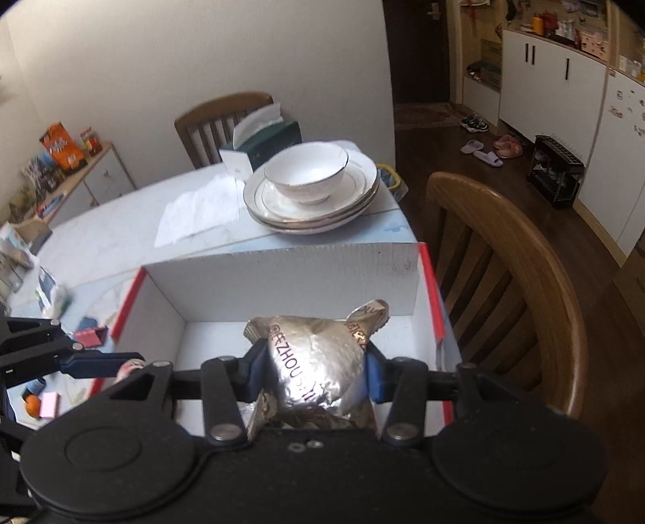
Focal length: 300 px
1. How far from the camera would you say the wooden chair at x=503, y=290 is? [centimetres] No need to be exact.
41 centimetres
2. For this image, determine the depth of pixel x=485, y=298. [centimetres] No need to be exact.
46 centimetres
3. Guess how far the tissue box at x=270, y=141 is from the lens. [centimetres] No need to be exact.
51 centimetres
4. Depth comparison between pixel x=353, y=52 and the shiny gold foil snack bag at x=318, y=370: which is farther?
pixel x=353, y=52
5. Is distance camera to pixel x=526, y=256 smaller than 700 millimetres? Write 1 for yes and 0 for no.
1
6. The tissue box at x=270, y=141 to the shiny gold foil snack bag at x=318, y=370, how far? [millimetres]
496 millimetres
